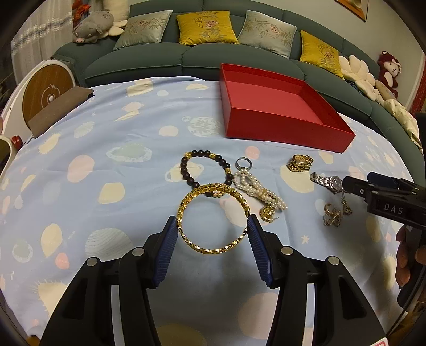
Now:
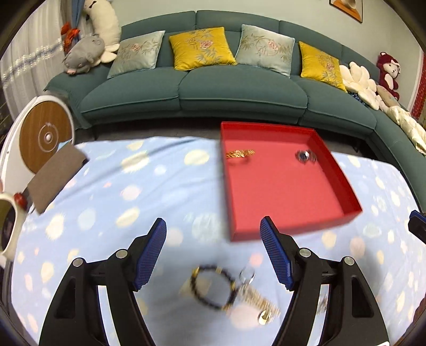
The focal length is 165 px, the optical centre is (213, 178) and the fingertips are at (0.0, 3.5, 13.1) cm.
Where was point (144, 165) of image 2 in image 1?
[148, 91]
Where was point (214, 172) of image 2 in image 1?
[213, 95]
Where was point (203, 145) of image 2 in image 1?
[204, 82]
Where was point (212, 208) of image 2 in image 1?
[209, 115]
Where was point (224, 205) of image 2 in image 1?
[221, 113]
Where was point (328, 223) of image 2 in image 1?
[321, 143]
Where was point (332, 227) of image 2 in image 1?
[327, 150]
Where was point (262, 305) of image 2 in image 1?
[263, 196]
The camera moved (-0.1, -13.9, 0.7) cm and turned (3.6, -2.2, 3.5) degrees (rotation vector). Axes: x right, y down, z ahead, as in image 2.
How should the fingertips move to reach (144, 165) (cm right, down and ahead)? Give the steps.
In image 1: (148, 91)
Lens distortion: too large to triangulate
Estimated depth ≈ 31.9 cm
Right of the camera ≈ -14.3 cm
Down from the camera ≈ -2.8 cm
From the fingertips = (right, down, depth) - fingertips = (-14.3, -2.8, 31.9) - (0.0, 3.5, 13.1) = (-14.3, -6.3, 18.8) cm
Is that point where the fingertips would close? no
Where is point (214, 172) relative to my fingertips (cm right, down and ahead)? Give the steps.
In image 1: (213, 95)
Lens distortion: too large to triangulate
Estimated depth ≈ 31.0 cm
Right of the camera = (x - centre x) * depth / focal length = (214 - 213) * 31.0 / 165 = 0.2 cm
Down from the camera = (y - centre y) * depth / focal length = (172 - 178) * 31.0 / 165 = -1.1 cm
From the fingertips = (right, down, depth) - fingertips = (0.2, -1.1, 31.0) - (0.0, 3.5, 13.1) = (0.2, -4.6, 17.9) cm
Is that point where the fingertips would close? no
